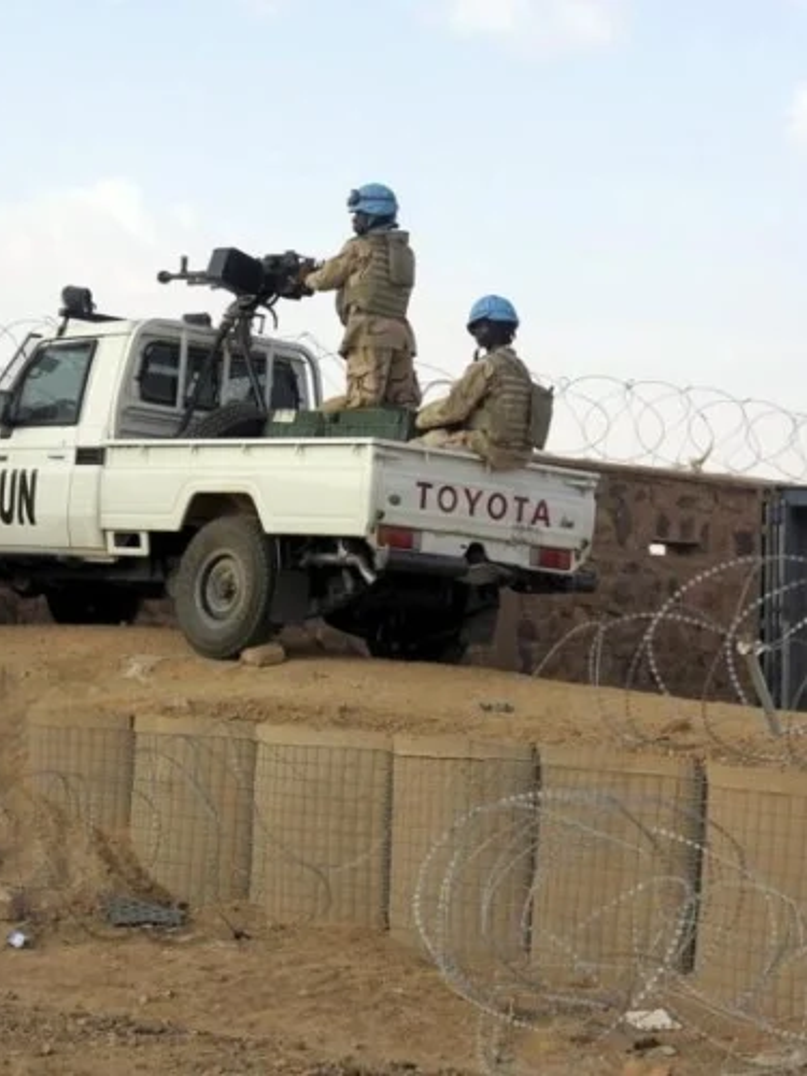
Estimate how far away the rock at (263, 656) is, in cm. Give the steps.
Opposite edges: (239, 662), (285, 649)
Actual size ≈ 25.2 cm
Apparent size = √((285 − 239)² + (662 − 649)²) = 48 px
Focal length ≈ 2160 px
Distance = focal length × actual size ÷ apparent size = 2160 × 25.2 ÷ 48 = 1134.0 cm
